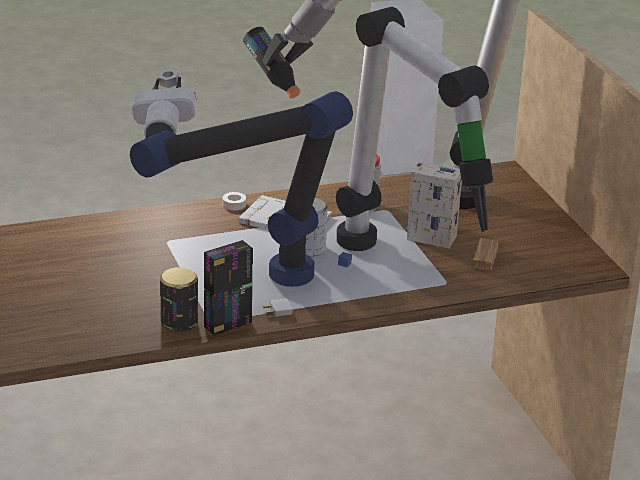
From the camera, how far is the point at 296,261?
10.632 ft

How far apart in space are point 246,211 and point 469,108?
0.68 metres

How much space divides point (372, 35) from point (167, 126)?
44.9cm

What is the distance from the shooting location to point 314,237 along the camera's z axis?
3335 mm

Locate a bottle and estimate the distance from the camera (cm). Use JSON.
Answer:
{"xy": [276, 66], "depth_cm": 350.5}

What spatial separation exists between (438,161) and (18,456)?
78.39 inches

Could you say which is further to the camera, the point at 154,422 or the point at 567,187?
the point at 154,422

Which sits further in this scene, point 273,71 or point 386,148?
point 386,148

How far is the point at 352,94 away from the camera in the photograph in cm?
562.5

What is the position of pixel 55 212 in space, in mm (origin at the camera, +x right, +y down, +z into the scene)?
(-812, -84, 4779)

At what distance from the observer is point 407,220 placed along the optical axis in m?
3.52

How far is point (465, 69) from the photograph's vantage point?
3.04 m

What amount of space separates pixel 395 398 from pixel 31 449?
3.027 feet

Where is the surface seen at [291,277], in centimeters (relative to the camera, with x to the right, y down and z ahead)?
(-5.9, 7.8, 323.4)

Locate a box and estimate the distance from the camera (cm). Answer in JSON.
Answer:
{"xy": [434, 204], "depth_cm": 337.4}

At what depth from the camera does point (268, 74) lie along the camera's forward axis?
11.541 feet

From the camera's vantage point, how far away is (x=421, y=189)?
3.37 metres

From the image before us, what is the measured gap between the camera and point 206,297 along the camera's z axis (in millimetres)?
3060

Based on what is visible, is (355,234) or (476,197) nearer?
(476,197)
